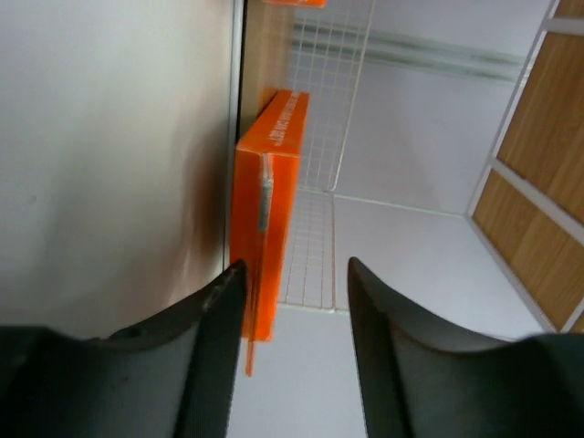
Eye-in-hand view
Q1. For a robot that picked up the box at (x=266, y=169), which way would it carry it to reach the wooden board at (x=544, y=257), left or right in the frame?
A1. Right.

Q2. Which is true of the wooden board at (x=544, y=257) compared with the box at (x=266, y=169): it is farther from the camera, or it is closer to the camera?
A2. Farther.

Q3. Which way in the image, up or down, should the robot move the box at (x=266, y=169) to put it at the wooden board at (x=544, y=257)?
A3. Down.

